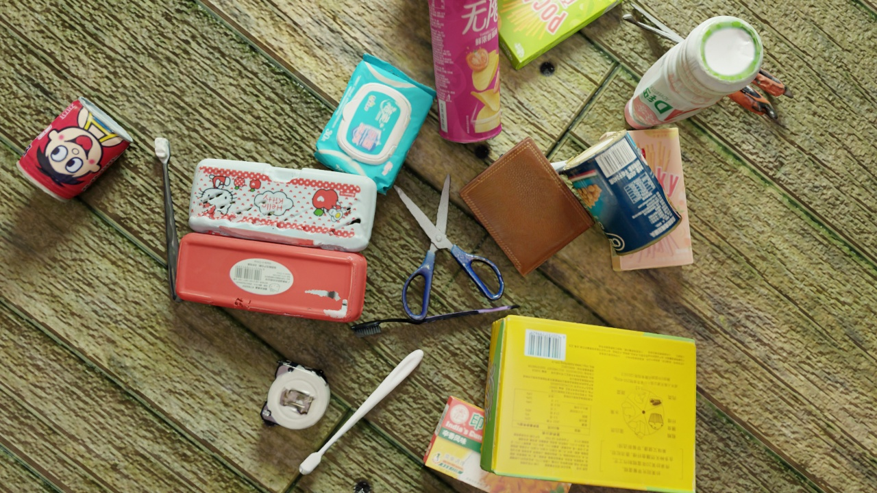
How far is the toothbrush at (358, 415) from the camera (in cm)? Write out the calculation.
Edges: (300, 472), (422, 350)
True span across the view ≈ 18.7 cm
Span in the image = sqrt((422 - 300)^2 + (472 - 350)^2) = 173 px
Focal length ≈ 630 px
Depth = focal length * true span / span in the image = 630 * 18.7 / 173 = 68.1 cm
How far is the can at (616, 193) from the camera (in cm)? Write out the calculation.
Edges: (591, 146), (650, 246)
True span across the view ≈ 12.0 cm
Span in the image = sqrt((650 - 591)^2 + (246 - 146)^2) = 116 px
Depth = focal length * true span / span in the image = 630 * 12.0 / 116 = 65.2 cm
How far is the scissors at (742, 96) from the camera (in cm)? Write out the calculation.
Edges: (626, 14), (788, 97)
True span across the view ≈ 20.2 cm
Span in the image = sqrt((788 - 626)^2 + (97 - 14)^2) = 182 px
Depth = focal length * true span / span in the image = 630 * 20.2 / 182 = 69.9 cm
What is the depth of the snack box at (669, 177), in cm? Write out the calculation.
Edges: (640, 129), (653, 268)
True span across the view ≈ 15.7 cm
Span in the image = sqrt((653 - 640)^2 + (268 - 129)^2) = 140 px
Depth = focal length * true span / span in the image = 630 * 15.7 / 140 = 70.7 cm
